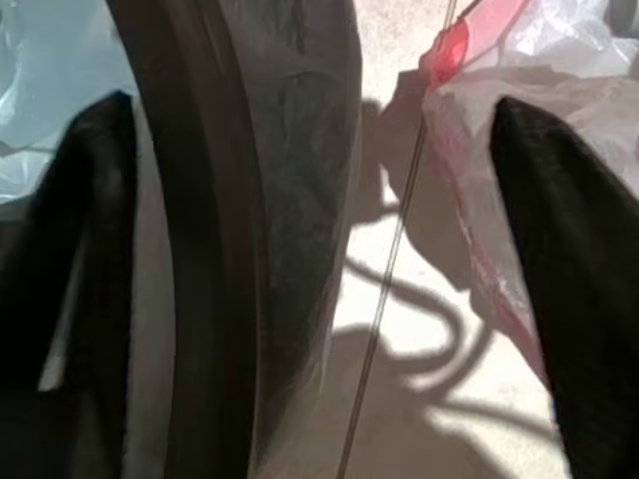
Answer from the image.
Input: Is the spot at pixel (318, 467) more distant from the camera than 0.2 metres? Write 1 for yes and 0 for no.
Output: 1
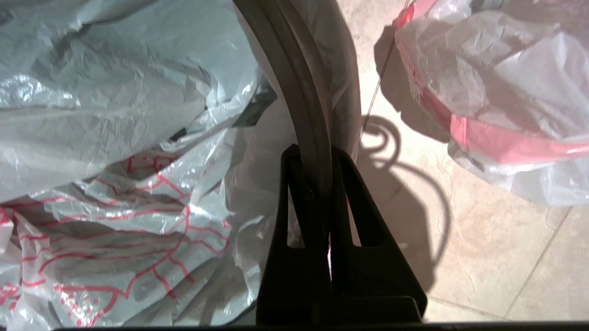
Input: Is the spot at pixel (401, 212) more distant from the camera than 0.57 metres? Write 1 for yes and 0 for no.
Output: 0
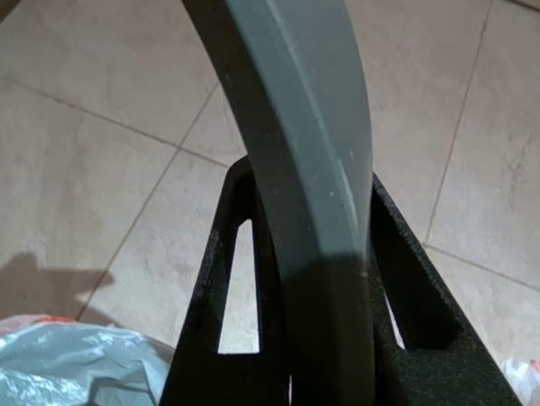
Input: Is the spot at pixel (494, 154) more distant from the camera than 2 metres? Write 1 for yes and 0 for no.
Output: 0
